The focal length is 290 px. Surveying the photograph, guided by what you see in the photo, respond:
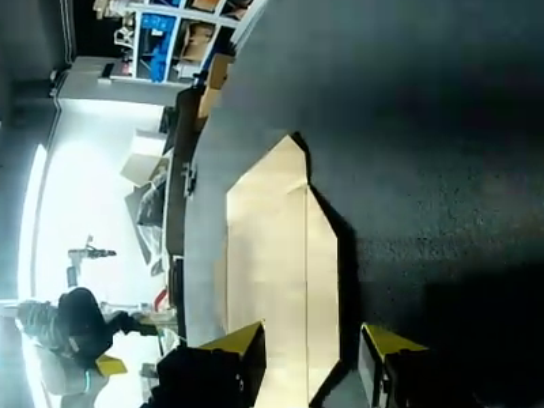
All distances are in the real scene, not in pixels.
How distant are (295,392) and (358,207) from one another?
13.3 cm

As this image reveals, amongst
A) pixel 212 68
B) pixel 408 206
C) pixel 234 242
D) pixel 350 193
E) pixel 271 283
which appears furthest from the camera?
pixel 212 68

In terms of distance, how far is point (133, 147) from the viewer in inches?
122.05

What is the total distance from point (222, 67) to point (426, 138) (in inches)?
82.78

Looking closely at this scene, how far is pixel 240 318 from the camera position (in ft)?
0.923

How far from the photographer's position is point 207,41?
2629 millimetres

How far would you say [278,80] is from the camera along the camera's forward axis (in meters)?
0.257

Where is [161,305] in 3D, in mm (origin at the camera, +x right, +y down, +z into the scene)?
(-926, 807, 2116)

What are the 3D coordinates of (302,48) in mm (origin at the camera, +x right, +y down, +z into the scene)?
(22, -133, 217)

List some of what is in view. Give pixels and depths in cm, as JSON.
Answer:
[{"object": "box", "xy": [272, 264], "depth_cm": 21.6}]

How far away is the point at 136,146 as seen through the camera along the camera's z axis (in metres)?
3.087

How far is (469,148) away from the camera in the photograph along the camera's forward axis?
7.9 cm

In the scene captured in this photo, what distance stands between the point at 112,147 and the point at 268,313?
3.674 meters

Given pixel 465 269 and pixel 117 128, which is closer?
pixel 465 269

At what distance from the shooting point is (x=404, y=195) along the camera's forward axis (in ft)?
0.351

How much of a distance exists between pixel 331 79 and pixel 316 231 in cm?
9.7

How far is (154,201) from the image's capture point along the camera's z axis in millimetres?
2943

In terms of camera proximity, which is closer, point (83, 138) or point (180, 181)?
point (180, 181)
